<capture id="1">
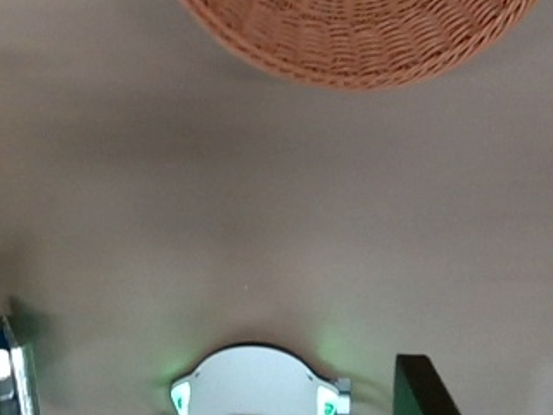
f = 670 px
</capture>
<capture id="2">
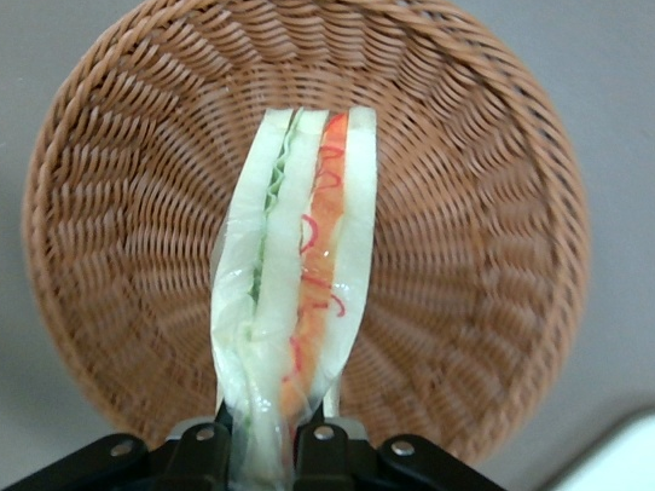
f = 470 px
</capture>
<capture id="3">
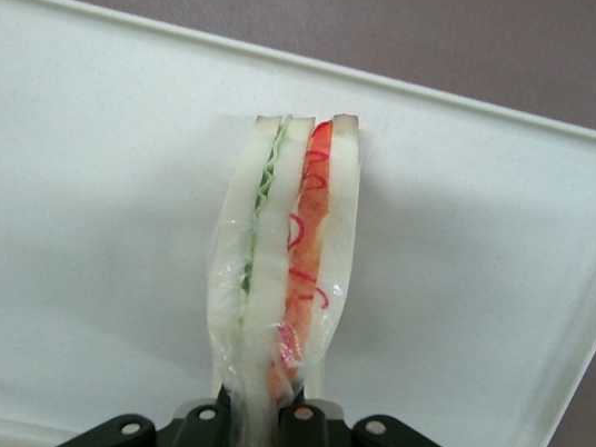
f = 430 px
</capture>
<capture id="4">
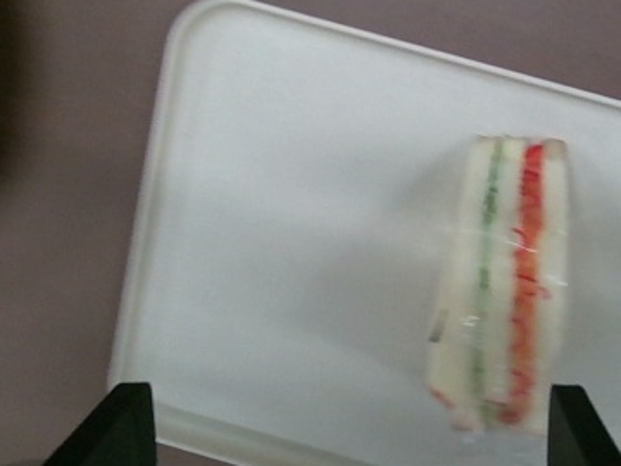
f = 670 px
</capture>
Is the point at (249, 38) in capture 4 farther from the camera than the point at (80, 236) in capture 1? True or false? false
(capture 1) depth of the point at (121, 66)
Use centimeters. 56.2 cm
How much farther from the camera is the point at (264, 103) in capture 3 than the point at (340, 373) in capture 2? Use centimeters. 7.1 cm
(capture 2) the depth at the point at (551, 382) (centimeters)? 24.0 cm
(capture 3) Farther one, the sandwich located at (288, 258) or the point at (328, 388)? the point at (328, 388)
